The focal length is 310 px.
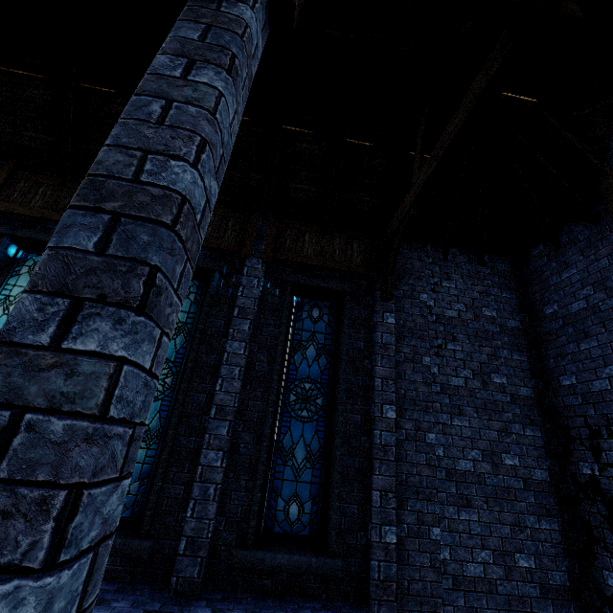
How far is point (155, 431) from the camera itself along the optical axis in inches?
222

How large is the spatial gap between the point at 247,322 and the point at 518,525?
616 cm

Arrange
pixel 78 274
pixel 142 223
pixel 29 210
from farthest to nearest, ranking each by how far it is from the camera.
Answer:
pixel 29 210 → pixel 142 223 → pixel 78 274

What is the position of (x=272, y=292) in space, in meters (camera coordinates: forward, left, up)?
(6.83, 0.76, 0.31)

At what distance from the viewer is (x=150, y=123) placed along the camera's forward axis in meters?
1.59

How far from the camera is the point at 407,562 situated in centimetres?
500

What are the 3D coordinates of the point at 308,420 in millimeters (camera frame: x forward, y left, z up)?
(6082, -48, -2271)

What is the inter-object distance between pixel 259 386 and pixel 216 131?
4.95m

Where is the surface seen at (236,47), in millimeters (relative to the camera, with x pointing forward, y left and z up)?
(2020, 464, 1707)

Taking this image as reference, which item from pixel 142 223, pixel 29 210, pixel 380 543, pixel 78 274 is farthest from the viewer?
pixel 29 210

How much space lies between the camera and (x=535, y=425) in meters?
6.22

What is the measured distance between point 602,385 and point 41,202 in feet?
38.1

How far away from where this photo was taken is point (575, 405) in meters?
5.81

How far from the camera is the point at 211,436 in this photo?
528cm

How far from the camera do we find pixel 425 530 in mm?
5219

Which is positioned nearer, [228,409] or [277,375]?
[228,409]

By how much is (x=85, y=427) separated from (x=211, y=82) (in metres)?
1.90

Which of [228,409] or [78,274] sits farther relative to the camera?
[228,409]

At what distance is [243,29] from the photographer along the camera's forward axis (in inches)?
83.7

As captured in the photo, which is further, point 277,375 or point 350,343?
point 350,343

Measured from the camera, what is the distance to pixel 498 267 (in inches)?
305

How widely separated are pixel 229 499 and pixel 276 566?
122cm

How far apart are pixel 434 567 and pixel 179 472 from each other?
177 inches
